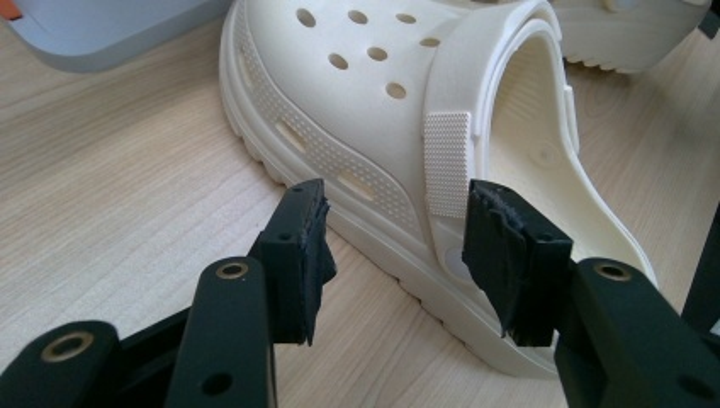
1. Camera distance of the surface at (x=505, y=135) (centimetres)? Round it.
The surface at (x=505, y=135) sits about 19cm away.
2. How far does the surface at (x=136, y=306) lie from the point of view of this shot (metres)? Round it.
Maybe 0.15m.
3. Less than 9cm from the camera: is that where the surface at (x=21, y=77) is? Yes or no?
no
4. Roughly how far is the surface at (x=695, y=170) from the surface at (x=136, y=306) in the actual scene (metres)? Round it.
approx 0.40m
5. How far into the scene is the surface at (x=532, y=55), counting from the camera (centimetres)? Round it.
Somewhere near 15cm.
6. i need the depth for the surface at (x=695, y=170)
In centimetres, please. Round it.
Roughly 30cm.
